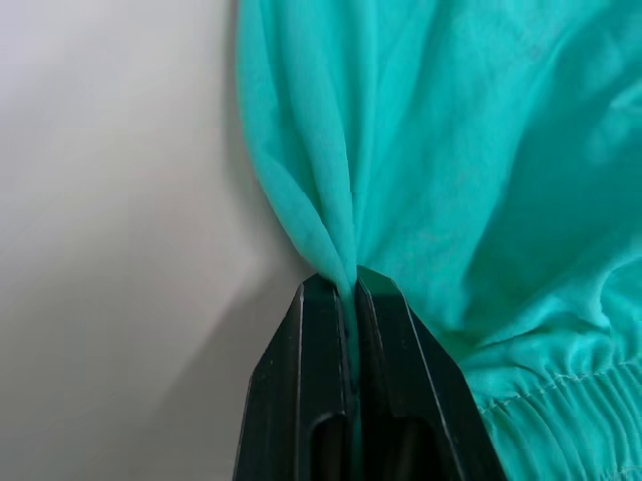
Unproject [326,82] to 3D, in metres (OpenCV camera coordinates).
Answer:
(0.001, -0.035, 0.089)

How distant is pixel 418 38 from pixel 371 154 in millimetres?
35

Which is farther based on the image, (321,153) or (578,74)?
(578,74)

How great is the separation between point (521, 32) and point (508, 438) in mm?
107

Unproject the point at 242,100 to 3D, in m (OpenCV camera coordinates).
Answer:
(-0.018, -0.031, 0.089)

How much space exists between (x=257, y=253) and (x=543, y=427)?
78 millimetres

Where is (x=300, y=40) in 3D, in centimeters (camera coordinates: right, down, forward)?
(-0.5, -4.4, 8.8)

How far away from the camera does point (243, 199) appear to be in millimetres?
93

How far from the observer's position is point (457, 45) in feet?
0.341

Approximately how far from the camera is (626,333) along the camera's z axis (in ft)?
0.332

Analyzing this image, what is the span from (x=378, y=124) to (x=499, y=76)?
0.039m

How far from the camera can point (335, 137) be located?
0.087 meters

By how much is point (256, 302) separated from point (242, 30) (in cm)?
6.2

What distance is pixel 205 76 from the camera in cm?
9.3

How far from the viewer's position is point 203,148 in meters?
0.092

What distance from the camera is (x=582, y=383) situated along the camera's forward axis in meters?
0.096

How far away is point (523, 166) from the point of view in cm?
11.2

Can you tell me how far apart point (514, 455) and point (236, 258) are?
0.250 ft

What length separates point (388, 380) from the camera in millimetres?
61
